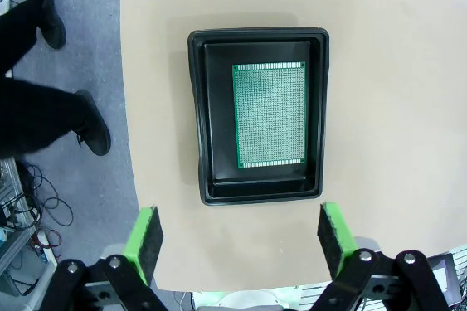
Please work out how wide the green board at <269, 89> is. Maybe 79 millimetres.
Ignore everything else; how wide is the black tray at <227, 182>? Probably around 130 millimetres.
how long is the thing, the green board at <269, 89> My estimate is 118 millimetres.
